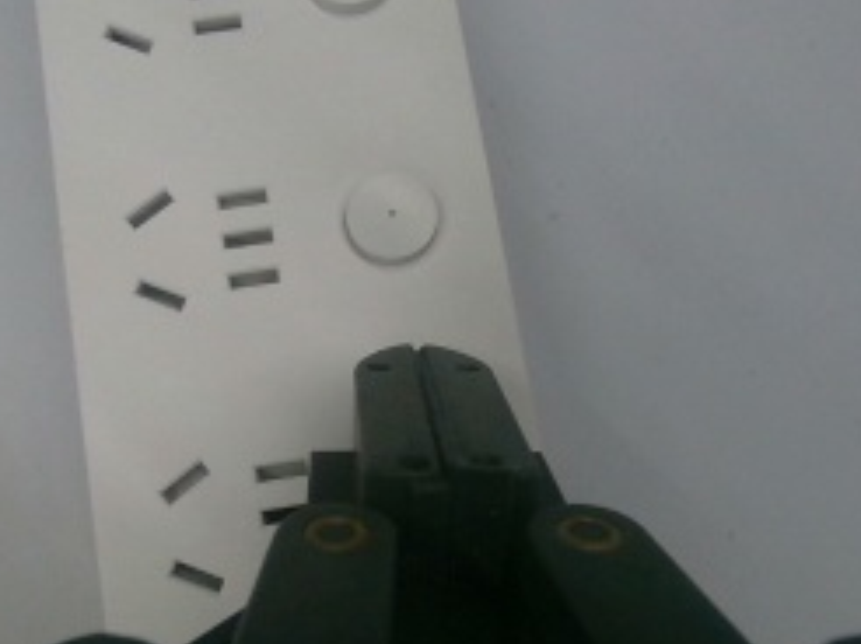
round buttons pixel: [390, 215]
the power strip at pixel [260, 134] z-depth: 11.6 cm.
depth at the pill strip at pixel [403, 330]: Not found.
